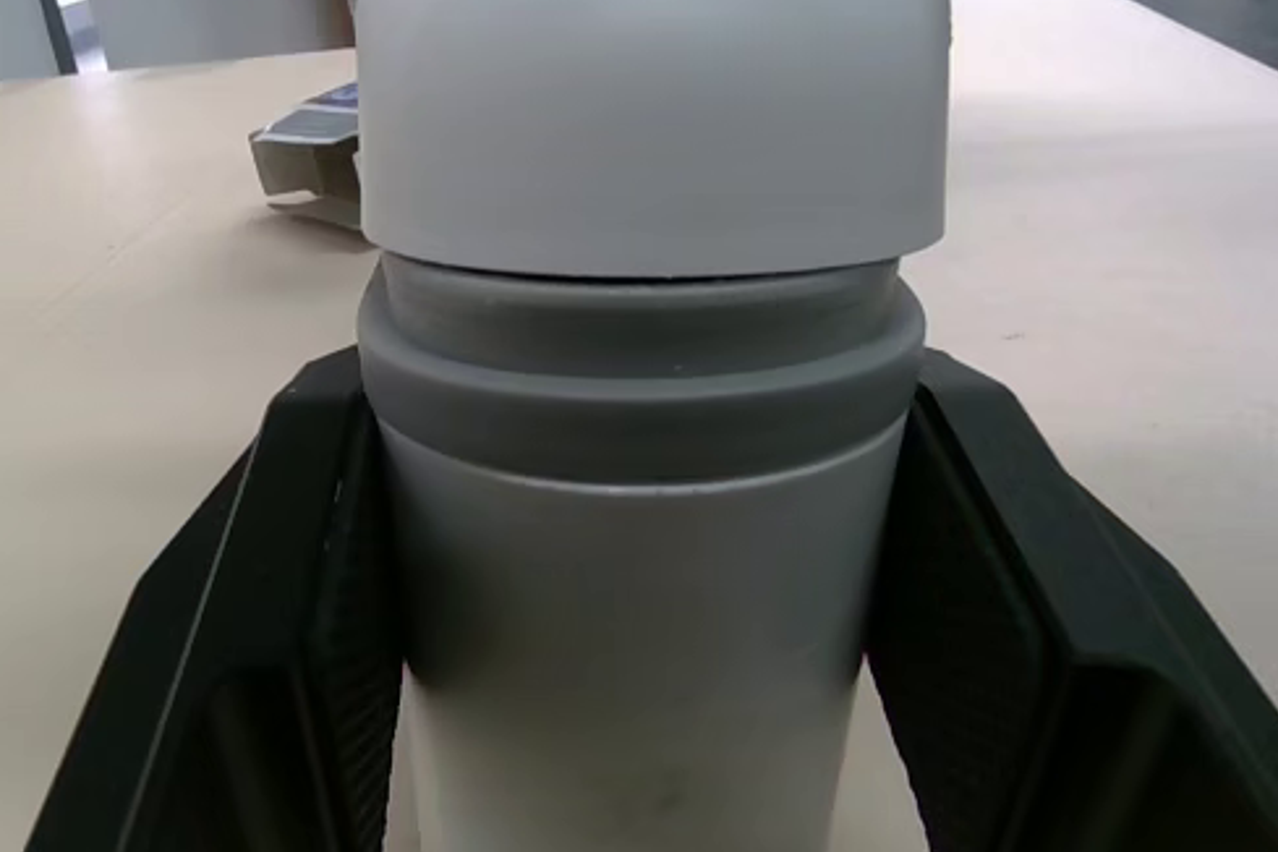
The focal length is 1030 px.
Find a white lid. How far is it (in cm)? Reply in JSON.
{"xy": [657, 6], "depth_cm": 6.2}
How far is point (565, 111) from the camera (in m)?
0.062
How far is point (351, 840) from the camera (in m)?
0.066
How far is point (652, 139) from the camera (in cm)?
6.2
